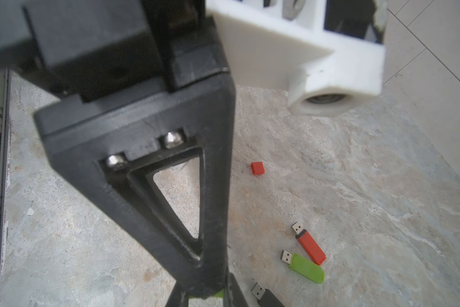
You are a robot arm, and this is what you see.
1. How far should the hand move laterally to line up with the red usb drive seen at column 304, row 237 (mm)? Number only. Positive means left.
-130
2. what's the side-to-side gap from the fingers to the slim green usb drive seen at column 300, row 265
Answer in mm. Number only. Positive means left.
-118
3. Determine the axial distance between the fingertips and the red usb drive seen at column 304, row 237. Answer in mm. Number only.
125
4. Forward gap along the gripper's pointing direction between gripper tips and the slim green usb drive seen at column 300, row 265 (mm)? Number only.
100
